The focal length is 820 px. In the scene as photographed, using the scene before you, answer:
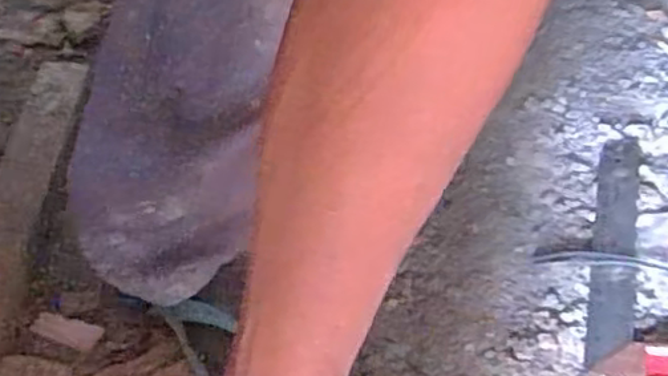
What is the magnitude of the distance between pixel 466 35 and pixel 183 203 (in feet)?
1.263

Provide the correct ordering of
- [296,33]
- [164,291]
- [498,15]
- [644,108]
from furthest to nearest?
[644,108]
[164,291]
[296,33]
[498,15]

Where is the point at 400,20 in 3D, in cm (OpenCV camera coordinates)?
(2.2, -5.7, 27.9)

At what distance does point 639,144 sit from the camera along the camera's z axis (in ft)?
2.952

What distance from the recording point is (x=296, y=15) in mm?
311

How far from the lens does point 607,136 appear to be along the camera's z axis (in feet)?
2.996

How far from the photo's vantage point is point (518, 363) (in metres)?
0.683

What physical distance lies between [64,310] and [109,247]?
0.341ft

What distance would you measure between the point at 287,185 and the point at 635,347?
1.524 ft

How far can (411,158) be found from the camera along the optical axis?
286mm

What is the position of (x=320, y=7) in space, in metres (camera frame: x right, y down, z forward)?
(-0.005, -0.067, 0.301)

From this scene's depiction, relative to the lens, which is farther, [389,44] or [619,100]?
[619,100]

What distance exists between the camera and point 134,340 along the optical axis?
704 millimetres

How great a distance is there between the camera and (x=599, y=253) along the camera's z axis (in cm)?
76.5

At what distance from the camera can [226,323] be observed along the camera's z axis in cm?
67.4

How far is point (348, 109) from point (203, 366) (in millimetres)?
445

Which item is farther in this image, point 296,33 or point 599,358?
point 599,358

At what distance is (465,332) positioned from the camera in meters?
0.722

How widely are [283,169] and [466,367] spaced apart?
0.431 meters

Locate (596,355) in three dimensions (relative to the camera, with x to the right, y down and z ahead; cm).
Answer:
(21.0, 13.4, 68.1)

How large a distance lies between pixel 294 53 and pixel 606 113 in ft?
2.351

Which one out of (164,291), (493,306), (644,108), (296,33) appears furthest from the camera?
(644,108)
